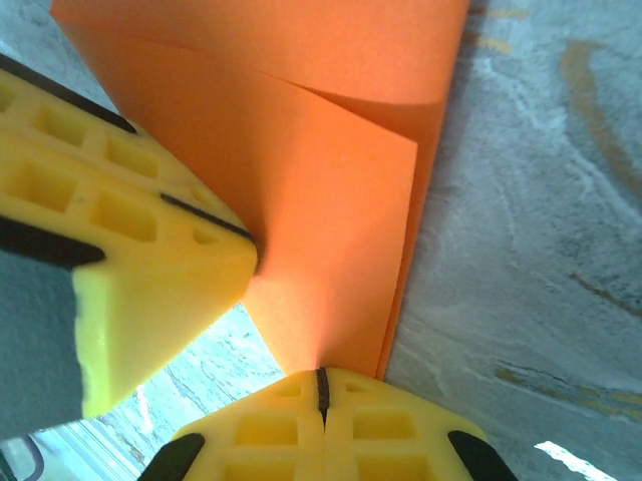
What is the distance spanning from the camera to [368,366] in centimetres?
8.2

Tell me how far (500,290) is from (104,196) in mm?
66

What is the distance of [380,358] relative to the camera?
0.080 m

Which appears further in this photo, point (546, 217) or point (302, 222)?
point (302, 222)

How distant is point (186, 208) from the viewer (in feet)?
0.247

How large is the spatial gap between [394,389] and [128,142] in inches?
2.88

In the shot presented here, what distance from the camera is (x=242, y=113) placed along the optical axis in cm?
7.1

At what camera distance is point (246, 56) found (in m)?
0.065

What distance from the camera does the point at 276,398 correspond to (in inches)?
2.94

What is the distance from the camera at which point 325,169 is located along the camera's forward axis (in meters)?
0.066

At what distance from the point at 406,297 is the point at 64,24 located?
9.5 centimetres

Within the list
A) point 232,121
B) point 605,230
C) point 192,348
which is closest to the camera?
point 605,230

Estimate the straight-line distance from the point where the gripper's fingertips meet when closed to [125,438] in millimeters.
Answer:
180

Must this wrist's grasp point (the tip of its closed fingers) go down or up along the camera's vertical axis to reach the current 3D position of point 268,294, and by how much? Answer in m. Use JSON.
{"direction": "up", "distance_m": 0.023}

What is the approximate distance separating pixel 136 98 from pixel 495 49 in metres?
0.073

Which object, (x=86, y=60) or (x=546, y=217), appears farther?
(x=86, y=60)

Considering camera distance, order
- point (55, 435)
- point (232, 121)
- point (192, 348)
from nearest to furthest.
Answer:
point (232, 121), point (192, 348), point (55, 435)

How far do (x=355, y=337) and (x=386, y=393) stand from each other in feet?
0.040

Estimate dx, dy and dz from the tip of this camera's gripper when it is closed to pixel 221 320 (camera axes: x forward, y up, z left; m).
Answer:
(0.017, 0.013, 0.030)

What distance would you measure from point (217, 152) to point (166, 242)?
0.076 feet

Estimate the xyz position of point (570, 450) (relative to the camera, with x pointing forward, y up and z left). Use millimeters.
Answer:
(66, -36, -42)

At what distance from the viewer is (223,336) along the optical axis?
0.371 feet

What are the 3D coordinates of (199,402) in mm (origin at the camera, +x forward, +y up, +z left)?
(141, -58, 45)

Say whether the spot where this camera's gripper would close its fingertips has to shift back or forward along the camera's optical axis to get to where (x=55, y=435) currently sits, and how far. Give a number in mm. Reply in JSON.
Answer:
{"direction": "forward", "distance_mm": 225}

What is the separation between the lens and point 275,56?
0.203ft

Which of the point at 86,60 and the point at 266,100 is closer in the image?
the point at 266,100

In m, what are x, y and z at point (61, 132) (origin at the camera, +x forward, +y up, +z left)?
(0.074, 0.021, 0.050)
